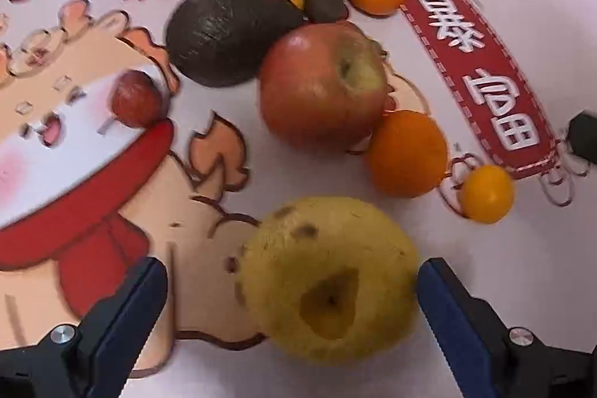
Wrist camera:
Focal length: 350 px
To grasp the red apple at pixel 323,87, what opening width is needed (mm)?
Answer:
61 mm.
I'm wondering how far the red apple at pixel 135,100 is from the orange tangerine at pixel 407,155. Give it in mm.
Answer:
139 mm.
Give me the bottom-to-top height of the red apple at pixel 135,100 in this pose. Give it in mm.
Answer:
27 mm.
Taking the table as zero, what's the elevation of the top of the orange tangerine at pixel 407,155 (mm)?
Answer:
38 mm.
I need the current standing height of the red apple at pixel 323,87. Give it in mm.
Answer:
58 mm.
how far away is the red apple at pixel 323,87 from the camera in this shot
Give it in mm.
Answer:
150 mm.
